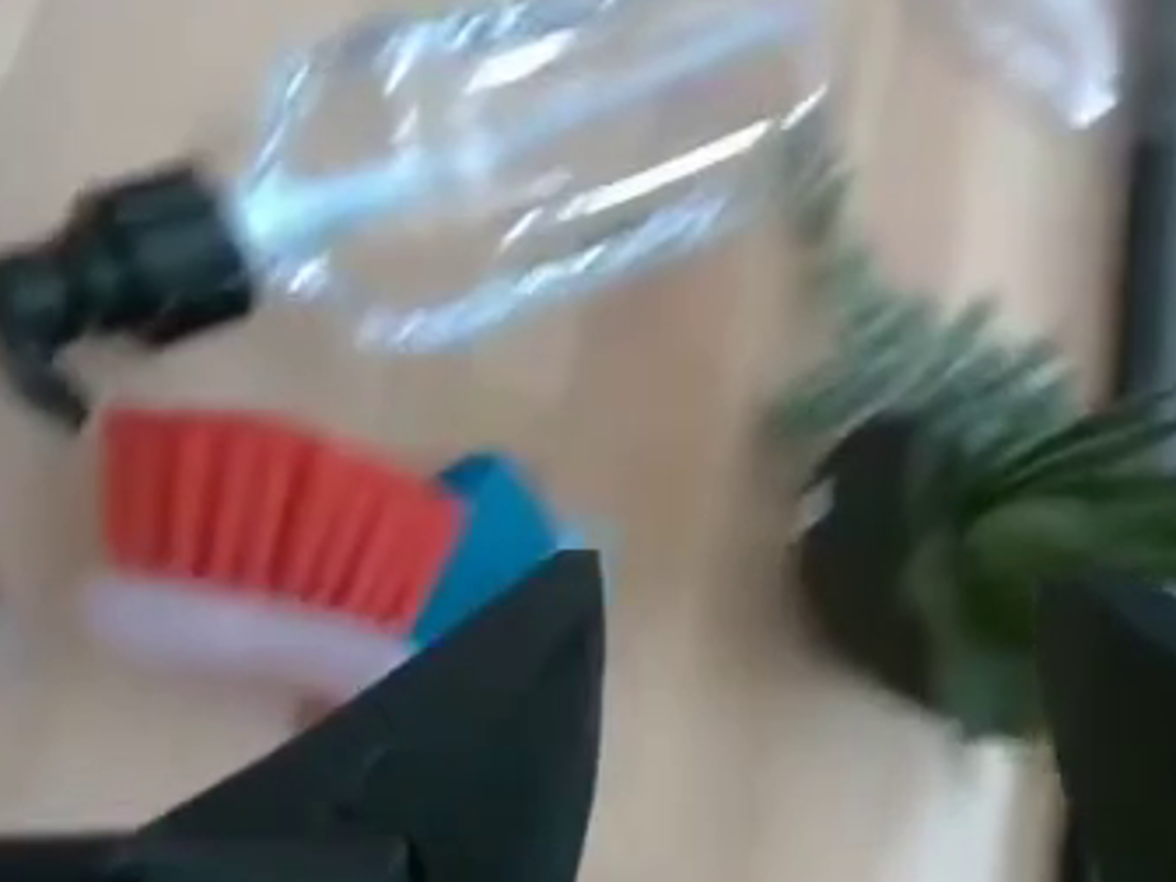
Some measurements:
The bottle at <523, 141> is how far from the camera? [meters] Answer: About 0.296 meters.
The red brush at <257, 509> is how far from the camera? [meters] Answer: About 0.198 meters.
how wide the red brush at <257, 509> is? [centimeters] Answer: About 3.1 centimeters.
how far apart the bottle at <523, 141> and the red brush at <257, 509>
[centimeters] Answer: About 13.6 centimeters.
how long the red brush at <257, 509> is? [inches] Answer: About 2.6 inches.
